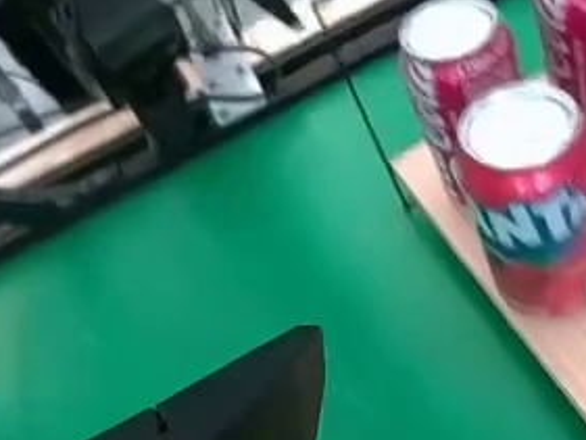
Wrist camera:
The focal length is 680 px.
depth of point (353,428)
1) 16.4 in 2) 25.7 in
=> 1
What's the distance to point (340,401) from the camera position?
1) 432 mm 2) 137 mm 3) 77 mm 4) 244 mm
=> 1
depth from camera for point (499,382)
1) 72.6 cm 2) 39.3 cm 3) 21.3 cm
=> 2
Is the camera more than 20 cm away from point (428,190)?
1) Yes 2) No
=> 1
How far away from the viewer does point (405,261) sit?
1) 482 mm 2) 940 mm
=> 1
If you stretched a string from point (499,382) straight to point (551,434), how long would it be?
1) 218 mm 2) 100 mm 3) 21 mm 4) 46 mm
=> 4
